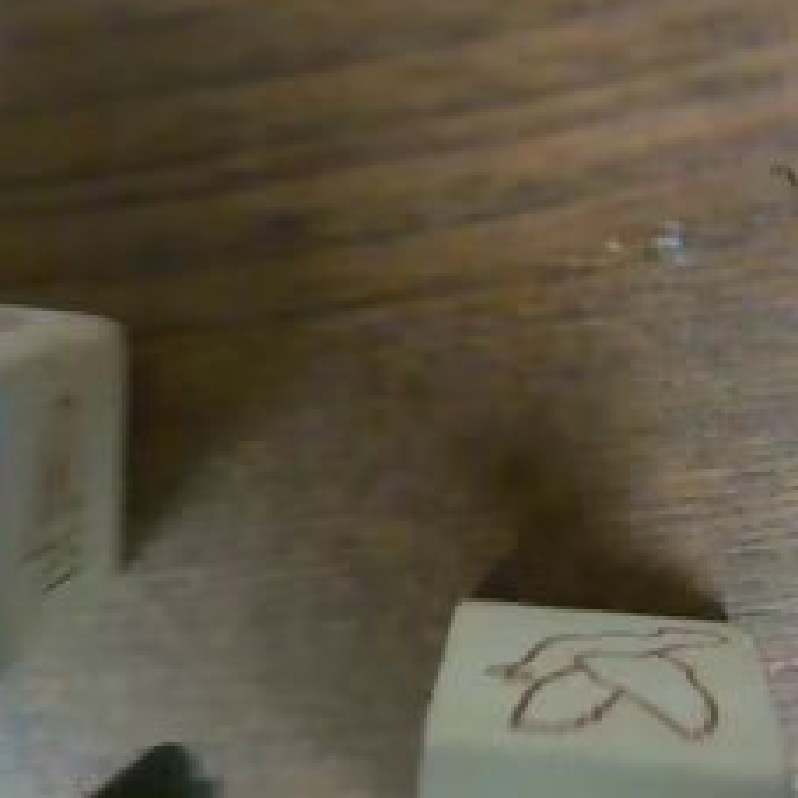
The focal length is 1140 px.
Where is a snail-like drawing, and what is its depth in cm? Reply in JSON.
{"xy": [593, 673], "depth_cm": 9.9}
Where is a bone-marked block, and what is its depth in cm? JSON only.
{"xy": [607, 775], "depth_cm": 8.6}
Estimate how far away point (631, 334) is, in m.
0.117
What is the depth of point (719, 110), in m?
0.113
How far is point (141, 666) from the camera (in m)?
0.125
